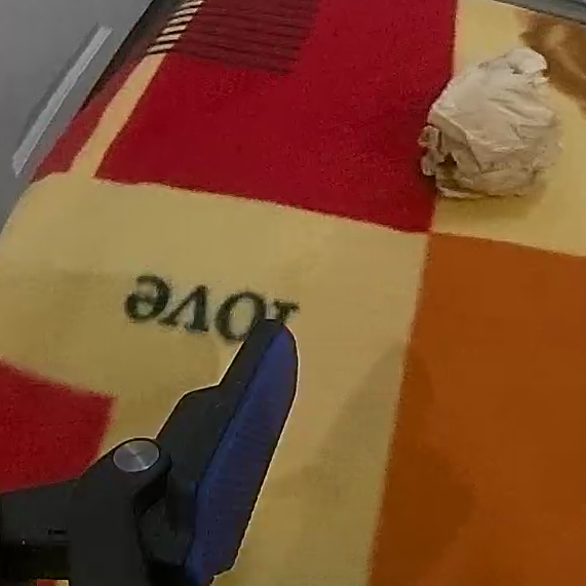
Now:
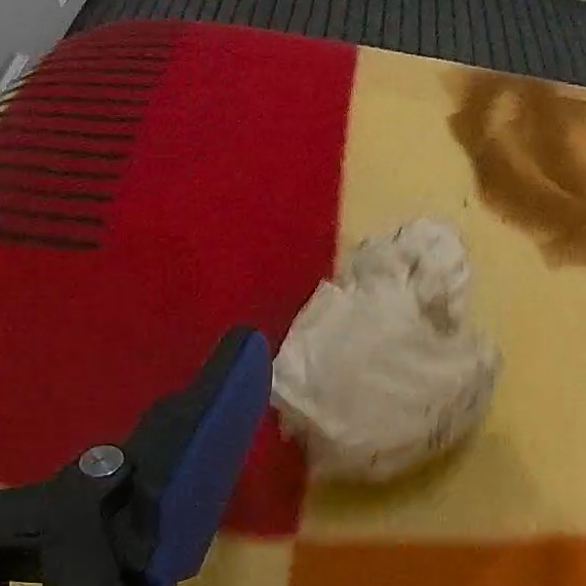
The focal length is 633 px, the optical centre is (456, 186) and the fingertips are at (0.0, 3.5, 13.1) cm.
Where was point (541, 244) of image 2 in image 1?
[583, 108]
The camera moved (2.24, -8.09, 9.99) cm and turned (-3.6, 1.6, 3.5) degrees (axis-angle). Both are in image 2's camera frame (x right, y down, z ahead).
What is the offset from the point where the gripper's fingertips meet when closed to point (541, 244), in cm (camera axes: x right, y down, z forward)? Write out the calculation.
In image 1: (583, 108)
Lens distortion: small
With the camera's turn undone = (583, 108) rotated by (3.6, -1.6, -3.5) degrees = (560, 61)
Shift in y = 61 - 244 = -183 px
Pixels from centre = 61 - 186 = -125 px
Depth = (focal length * move down - pixels from centre * move ahead) / shift = (633 * (-8.09) - (-125) * 9.99) / (-183) = (-5120.97 - (-1248.75)) / (-183) = -3872.22 / (-183) = 21.2 cm
Right of the camera = (x - centre x) * depth / focal length = (541 - 456) * 21.2 / 633 = 2.8 cm
Down from the camera = (y - centre y) * depth / focal length = (244 - 186) * 21.2 / 633 = 1.9 cm
From the fingertips = (right, down, depth) - fingertips = (2.8, 1.9, 21.2) - (0.0, 3.5, 13.1) = (2.8, -1.6, 8.1) cm
Would the fingertips close on that exact spot? no
